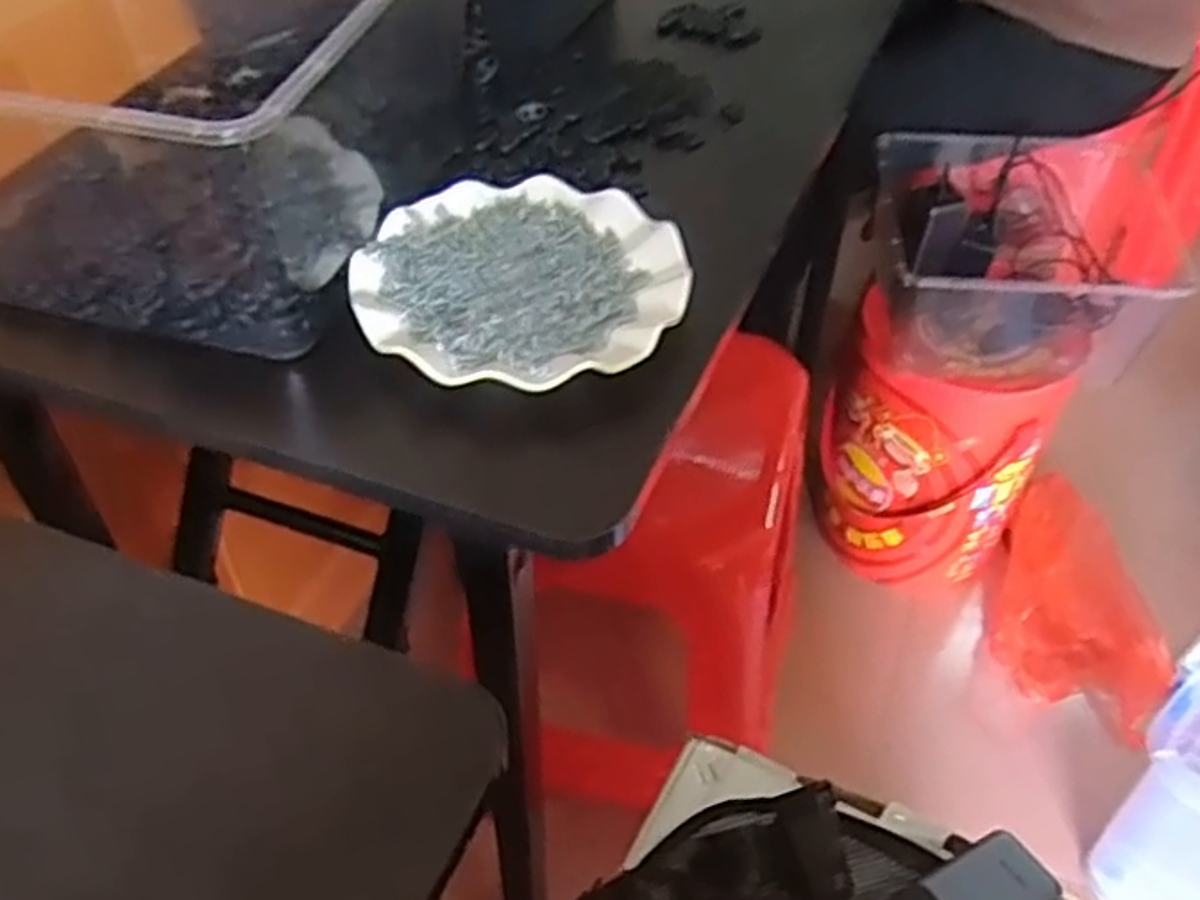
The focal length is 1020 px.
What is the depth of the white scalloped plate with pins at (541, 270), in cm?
57.1
